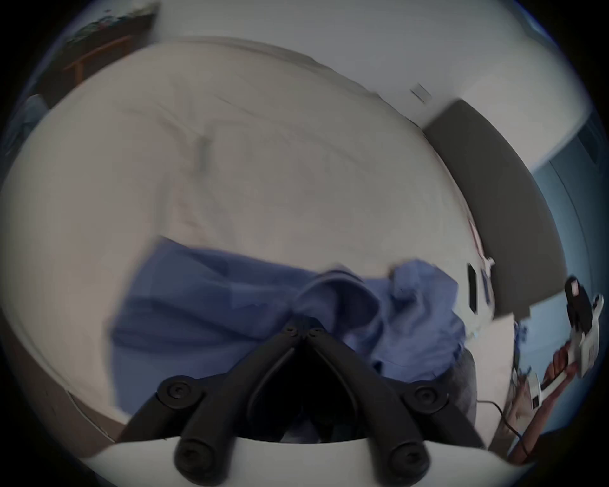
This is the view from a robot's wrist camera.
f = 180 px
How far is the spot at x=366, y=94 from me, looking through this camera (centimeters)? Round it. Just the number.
73
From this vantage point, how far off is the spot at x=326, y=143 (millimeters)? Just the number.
280
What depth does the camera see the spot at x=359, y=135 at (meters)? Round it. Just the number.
0.36
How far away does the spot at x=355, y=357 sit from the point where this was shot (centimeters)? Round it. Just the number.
7
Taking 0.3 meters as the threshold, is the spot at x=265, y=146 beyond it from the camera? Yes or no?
No
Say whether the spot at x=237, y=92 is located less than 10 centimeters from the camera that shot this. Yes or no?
No
